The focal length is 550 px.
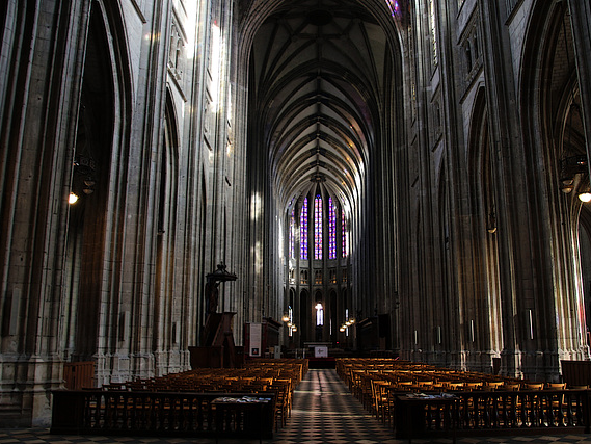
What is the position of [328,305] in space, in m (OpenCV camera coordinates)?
(4.65, 11.61, 77.09)

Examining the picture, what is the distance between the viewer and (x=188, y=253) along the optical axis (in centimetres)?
2105

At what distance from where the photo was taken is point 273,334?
53.5 m

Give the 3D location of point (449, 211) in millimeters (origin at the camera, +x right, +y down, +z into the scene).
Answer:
(6001, -405, 21416)

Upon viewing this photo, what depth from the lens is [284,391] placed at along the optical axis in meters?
10.3

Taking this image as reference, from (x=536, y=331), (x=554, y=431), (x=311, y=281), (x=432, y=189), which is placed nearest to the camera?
(x=554, y=431)

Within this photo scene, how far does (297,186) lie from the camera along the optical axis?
7577 cm

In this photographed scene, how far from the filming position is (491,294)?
19.1m

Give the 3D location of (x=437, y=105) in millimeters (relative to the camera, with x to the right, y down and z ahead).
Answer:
(6509, -5321, 25108)

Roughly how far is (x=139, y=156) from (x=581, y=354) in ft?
42.8

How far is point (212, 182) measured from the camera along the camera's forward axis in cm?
2616

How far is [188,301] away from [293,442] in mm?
13346

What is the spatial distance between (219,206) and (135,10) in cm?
1193

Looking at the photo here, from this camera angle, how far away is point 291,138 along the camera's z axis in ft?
192

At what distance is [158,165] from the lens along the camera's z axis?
1619cm

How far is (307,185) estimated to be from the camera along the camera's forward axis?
78.7 metres

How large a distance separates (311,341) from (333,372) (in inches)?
1658

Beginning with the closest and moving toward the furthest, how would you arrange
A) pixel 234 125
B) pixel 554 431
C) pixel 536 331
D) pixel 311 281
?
1. pixel 554 431
2. pixel 536 331
3. pixel 234 125
4. pixel 311 281

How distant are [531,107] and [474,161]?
16.2ft

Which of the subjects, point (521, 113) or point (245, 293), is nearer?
point (521, 113)

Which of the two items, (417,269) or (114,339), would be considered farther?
(417,269)

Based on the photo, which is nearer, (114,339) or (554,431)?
(554,431)

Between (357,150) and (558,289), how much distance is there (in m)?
44.5
